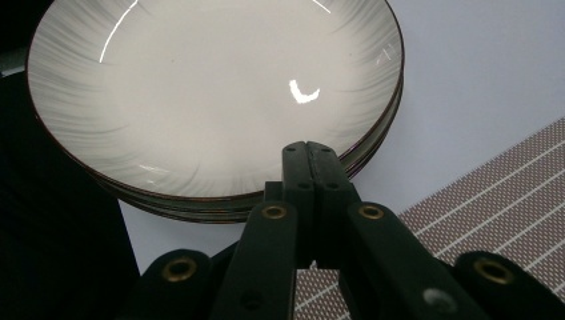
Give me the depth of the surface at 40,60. The depth is 158 mm.
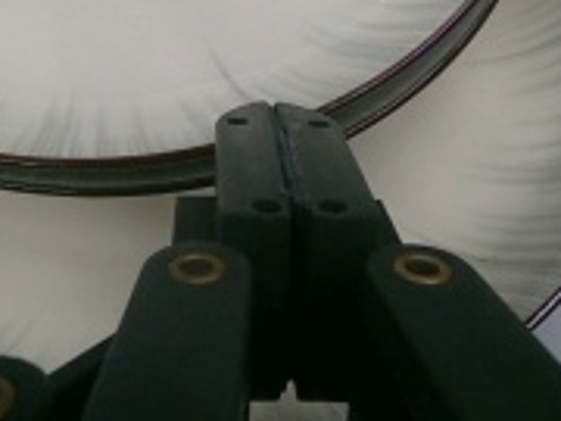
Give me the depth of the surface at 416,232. The depth is 132 mm.
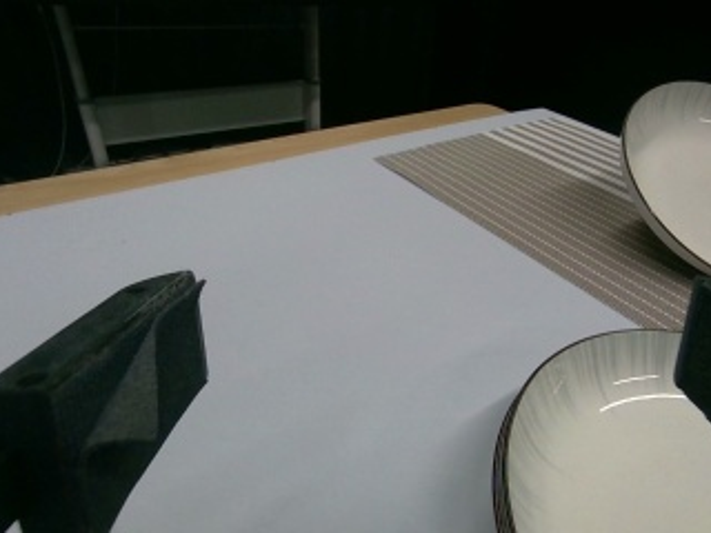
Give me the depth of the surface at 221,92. The depth is 1642 mm.
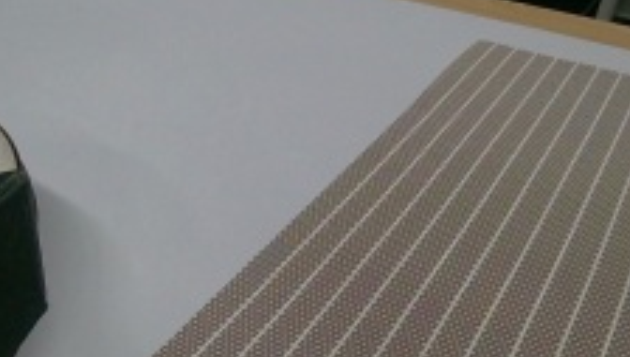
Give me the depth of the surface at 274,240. The depth is 252 mm.
